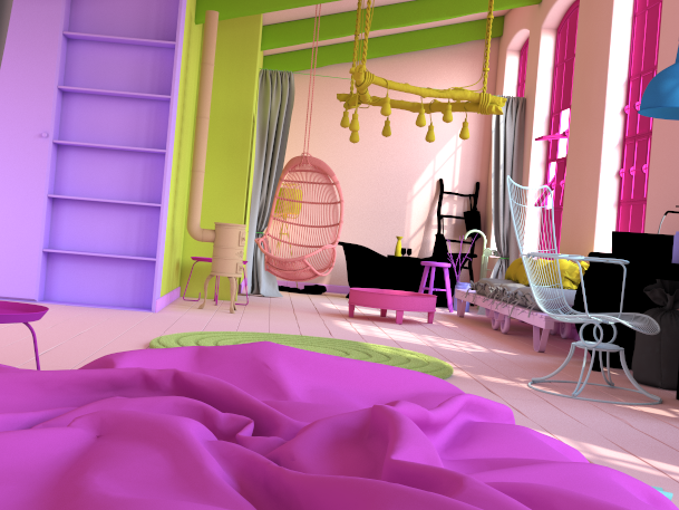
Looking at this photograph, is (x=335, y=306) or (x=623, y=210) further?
(x=335, y=306)

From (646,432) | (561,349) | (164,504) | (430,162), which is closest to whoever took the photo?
(164,504)

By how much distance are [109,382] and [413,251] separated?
12.2 meters

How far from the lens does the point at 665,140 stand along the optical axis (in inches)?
309

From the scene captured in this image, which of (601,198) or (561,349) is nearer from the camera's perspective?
(561,349)

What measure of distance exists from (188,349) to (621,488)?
108cm

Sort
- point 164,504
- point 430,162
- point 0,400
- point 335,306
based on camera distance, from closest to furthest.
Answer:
1. point 164,504
2. point 0,400
3. point 335,306
4. point 430,162

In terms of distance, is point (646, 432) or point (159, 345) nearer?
point (646, 432)

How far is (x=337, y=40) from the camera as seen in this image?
536 inches

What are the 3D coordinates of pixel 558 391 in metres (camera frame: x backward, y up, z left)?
(-5.85, -0.79, -1.27)

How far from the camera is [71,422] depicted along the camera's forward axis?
1.70 metres

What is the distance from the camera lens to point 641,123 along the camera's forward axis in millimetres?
8981

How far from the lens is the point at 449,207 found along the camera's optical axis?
14154 mm

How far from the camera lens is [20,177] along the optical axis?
27.5 ft

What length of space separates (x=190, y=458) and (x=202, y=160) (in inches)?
309

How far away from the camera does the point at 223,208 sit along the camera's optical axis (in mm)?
10695

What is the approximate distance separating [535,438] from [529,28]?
1101 cm

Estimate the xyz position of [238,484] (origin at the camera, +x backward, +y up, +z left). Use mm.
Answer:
(-1585, -365, 162)

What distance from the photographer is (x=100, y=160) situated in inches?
341

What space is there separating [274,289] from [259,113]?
2.17m

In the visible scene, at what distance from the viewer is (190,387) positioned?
6.75ft

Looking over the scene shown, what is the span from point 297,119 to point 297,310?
15.0 feet

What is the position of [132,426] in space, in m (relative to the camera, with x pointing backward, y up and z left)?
(-1.69, -0.29, 0.35)
